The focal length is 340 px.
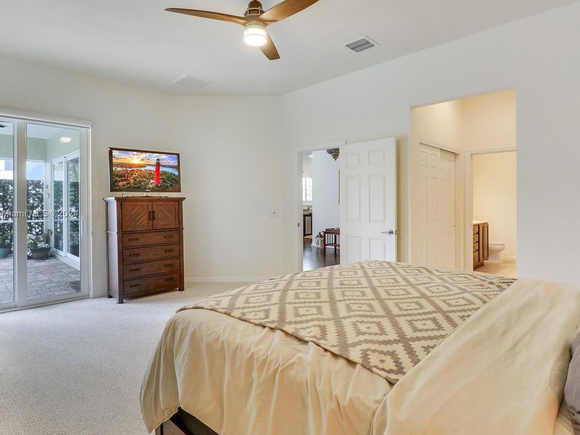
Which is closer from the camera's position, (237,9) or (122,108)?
(237,9)

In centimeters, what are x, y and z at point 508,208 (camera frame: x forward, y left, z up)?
(699, -441, 19)

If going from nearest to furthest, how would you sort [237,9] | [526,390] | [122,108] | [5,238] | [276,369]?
[526,390] < [276,369] < [237,9] < [5,238] < [122,108]

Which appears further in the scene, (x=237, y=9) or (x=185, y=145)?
(x=185, y=145)

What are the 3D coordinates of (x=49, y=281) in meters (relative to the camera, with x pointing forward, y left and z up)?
(4.23, 2.98, -0.80)

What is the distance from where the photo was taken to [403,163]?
402 centimetres

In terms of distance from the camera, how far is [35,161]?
4.07 metres

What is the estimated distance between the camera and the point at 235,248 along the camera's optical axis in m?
5.35

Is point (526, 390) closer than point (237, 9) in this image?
Yes

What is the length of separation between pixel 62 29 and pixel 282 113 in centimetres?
293

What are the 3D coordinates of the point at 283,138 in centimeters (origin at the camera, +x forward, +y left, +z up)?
(530, 9, 122)

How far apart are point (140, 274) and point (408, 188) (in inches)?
137

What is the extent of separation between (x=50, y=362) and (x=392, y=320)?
2718 millimetres

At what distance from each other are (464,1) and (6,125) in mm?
4833

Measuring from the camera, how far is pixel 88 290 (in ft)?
14.7

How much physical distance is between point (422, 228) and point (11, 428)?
406 cm

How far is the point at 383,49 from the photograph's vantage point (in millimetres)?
3712

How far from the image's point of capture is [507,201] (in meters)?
7.01

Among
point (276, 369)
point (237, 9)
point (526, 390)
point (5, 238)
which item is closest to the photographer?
point (526, 390)

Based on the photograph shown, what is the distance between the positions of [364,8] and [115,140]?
3.52 meters

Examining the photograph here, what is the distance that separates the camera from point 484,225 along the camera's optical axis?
6.36m

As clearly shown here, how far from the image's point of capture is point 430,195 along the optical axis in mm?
4418

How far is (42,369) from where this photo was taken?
2.55 m
